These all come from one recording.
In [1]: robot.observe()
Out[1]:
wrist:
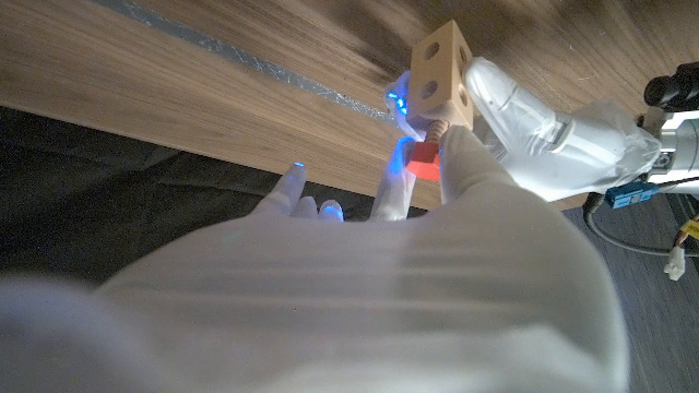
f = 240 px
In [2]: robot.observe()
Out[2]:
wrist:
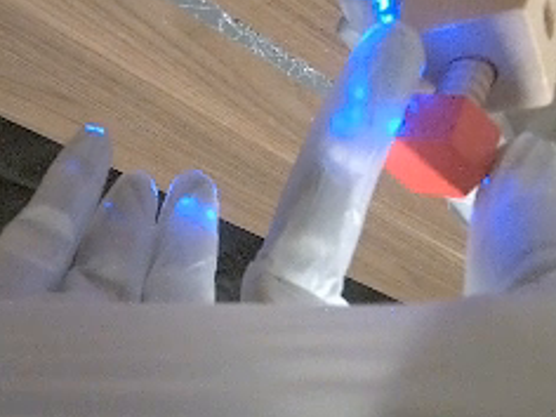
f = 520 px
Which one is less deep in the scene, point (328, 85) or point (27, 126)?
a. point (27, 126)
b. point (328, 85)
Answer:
b
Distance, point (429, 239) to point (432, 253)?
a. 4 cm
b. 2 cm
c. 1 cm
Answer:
a
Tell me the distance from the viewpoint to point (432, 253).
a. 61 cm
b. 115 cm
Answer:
a
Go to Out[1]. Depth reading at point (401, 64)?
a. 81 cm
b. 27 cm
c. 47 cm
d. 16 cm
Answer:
b
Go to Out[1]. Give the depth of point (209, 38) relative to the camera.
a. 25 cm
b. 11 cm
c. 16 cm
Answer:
a
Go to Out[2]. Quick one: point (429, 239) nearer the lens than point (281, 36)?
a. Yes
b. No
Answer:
b
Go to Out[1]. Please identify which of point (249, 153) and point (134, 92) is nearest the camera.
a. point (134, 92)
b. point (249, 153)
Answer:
a
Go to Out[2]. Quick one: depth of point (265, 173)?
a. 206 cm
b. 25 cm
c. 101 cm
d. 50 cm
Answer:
d
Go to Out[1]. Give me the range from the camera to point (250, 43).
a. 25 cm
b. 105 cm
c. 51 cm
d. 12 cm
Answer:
a
